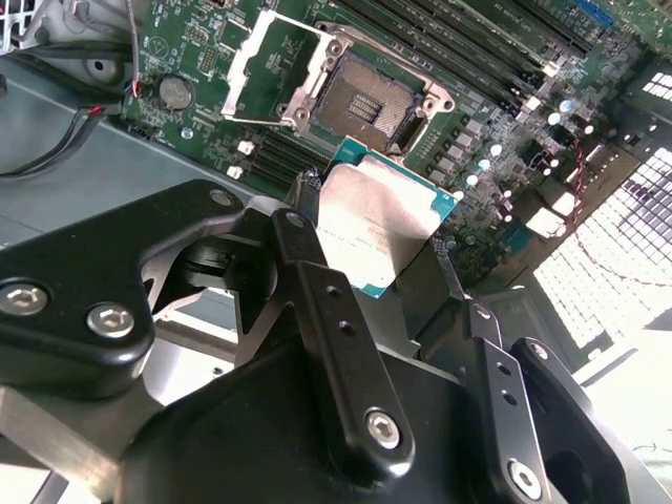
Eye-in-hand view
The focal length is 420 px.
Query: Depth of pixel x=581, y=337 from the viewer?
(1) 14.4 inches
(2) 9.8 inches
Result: 2
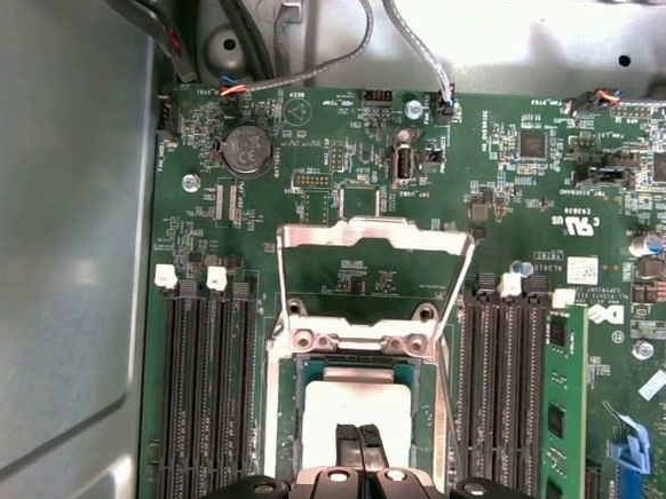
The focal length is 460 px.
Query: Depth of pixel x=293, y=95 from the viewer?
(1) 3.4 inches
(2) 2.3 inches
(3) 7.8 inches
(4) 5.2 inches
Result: 3
